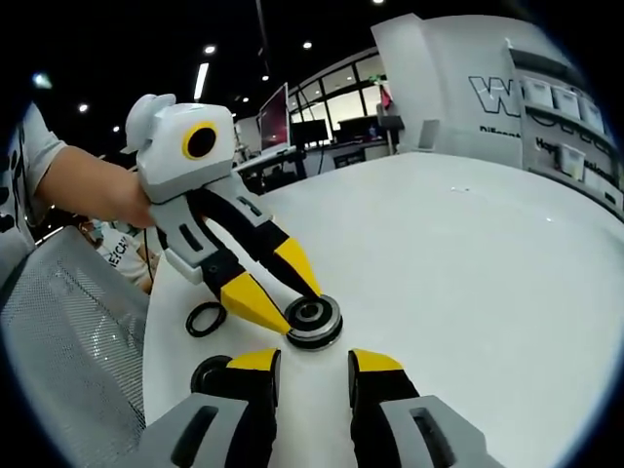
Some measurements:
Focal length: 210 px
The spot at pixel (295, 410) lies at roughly 9 cm from the camera.
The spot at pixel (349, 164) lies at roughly 208 cm from the camera.
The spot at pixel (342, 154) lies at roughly 200 cm from the camera.
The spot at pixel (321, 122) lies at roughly 245 cm from the camera.
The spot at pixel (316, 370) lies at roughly 12 cm from the camera.
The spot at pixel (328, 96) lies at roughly 338 cm from the camera.
